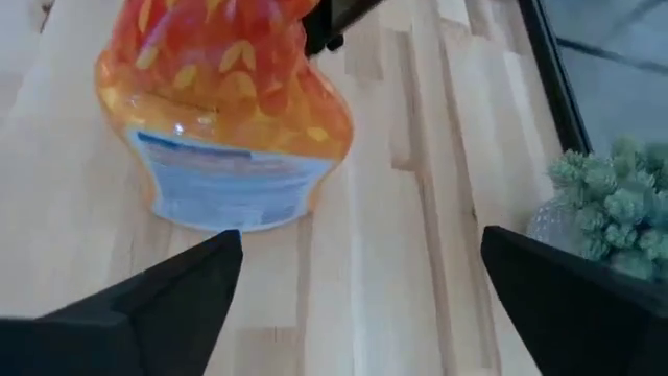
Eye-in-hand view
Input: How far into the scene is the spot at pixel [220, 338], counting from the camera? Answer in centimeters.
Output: It's roughly 22.9 cm from the lens.
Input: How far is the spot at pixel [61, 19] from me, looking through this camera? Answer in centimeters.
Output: Approximately 28.3 cm.
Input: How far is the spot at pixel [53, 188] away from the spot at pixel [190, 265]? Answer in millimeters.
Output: Looks like 228 mm.
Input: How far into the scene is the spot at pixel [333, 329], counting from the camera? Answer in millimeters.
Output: Its depth is about 250 mm.
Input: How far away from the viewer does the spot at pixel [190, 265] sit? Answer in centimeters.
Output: The spot at pixel [190, 265] sits about 7.8 cm away.
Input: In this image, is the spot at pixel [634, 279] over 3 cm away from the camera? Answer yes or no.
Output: yes
